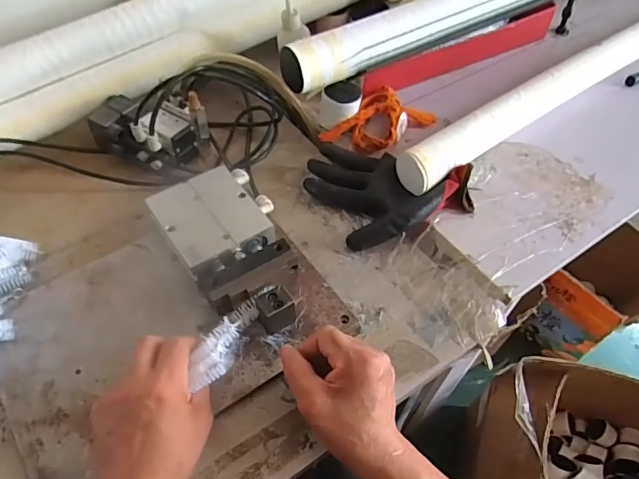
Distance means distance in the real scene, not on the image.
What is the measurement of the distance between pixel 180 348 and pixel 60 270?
0.22 metres

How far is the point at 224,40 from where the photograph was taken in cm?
65.7

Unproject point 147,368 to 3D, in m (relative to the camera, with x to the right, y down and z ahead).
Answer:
(-0.136, 0.103, 0.356)

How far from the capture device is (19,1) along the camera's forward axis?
0.60 meters

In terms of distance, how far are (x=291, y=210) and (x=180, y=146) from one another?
0.505 feet

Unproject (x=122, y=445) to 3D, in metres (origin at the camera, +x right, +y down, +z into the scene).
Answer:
(-0.147, 0.155, 0.329)

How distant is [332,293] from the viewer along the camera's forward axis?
18.76 inches

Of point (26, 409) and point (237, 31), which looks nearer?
point (26, 409)

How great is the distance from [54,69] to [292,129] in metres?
0.29

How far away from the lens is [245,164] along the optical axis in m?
0.60

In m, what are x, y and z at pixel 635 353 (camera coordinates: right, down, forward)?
(0.861, 0.313, 1.194)

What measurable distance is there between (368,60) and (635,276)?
3.233ft

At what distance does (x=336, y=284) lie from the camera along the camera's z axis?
19.60 inches

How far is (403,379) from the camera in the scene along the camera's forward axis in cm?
42.4

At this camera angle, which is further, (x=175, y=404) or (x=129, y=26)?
(x=129, y=26)

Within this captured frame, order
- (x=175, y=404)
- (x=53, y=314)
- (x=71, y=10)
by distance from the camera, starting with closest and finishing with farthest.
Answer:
1. (x=175, y=404)
2. (x=53, y=314)
3. (x=71, y=10)

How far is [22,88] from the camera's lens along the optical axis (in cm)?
57.7

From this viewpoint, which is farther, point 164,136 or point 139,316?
point 164,136

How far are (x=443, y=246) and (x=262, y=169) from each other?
0.25m

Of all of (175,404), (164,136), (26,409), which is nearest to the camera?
(175,404)

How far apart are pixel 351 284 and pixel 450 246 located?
0.387ft

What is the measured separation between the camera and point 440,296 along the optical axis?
1.568 ft

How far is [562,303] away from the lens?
1.05m
